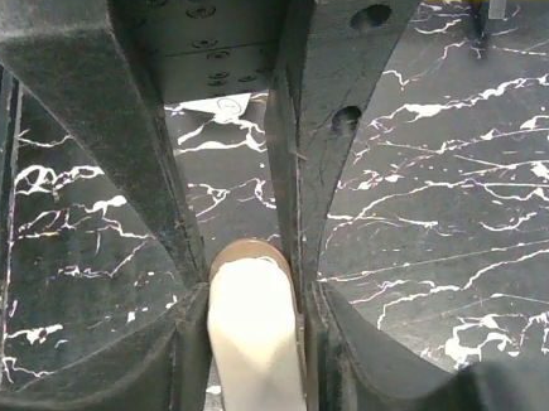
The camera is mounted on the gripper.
How far does the spot at <11, 285> lie from the point of view of this shot?
a) 38.0 cm
b) 17.3 cm
Answer:
a) 38.0 cm
How far does the spot at <263, 24> lie from the point of view of this shot?
a) 11.7 cm
b) 6.6 cm
Answer:
a) 11.7 cm
How far does the spot at <90, 385> lie from the point of view of this shot?
a) 49.8 cm
b) 25.8 cm
c) 6.9 cm
d) 13.4 cm
Answer:
c) 6.9 cm
How far does the spot at <279, 259> lie from the point of view of this shot?
a) 36.2 cm
b) 57.5 cm
c) 22.8 cm
d) 14.3 cm
Answer:
d) 14.3 cm
How far does the spot at <271, 318> lie from the point of view of this shot?
a) 12.4 cm
b) 7.3 cm
Answer:
a) 12.4 cm
How far does the spot at <58, 341> lie from the point of view of this shot?
a) 35.5 cm
b) 11.3 cm
c) 62.8 cm
d) 20.0 cm
Answer:
a) 35.5 cm
